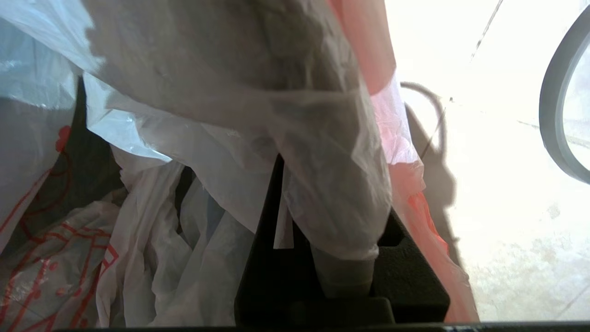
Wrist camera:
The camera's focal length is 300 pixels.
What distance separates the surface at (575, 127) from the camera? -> 32.1 centimetres.
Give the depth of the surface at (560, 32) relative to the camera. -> 28.4 centimetres.
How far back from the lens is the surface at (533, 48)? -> 29.2 centimetres.
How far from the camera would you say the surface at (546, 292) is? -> 41.1 centimetres.
